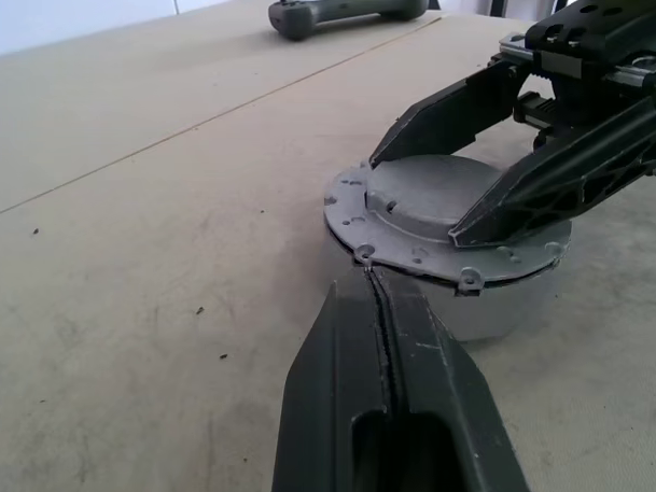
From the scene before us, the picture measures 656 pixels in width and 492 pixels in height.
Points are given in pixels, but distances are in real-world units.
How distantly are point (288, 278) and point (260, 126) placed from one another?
163 millimetres

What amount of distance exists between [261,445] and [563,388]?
0.099 meters

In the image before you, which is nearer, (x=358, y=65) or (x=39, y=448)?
(x=39, y=448)

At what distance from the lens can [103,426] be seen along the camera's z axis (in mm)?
136

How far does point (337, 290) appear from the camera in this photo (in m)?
0.082

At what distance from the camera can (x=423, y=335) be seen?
0.220 ft

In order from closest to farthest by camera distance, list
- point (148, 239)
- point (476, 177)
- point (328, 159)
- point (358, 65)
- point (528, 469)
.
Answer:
1. point (528, 469)
2. point (476, 177)
3. point (148, 239)
4. point (328, 159)
5. point (358, 65)

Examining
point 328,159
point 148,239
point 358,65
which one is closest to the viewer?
point 148,239

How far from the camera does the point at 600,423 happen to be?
130mm

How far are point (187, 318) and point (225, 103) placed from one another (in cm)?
23.0

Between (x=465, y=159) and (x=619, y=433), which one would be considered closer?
(x=619, y=433)

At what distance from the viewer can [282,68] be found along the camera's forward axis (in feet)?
1.355

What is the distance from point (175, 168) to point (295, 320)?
0.154 metres

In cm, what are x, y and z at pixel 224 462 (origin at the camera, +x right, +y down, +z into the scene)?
(-3.1, 6.4, 12.4)

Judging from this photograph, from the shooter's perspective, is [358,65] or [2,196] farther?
[358,65]

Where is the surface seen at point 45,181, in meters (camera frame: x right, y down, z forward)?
(-0.179, -0.041, 0.265)

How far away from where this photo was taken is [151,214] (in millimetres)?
229

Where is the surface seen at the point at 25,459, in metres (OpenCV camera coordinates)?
(-0.092, 0.065, 0.127)

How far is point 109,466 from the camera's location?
0.415 ft

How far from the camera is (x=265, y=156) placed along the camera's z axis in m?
0.273

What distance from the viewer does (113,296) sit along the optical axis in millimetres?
183

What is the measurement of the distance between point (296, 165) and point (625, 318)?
185 millimetres

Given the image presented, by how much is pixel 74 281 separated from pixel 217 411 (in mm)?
102
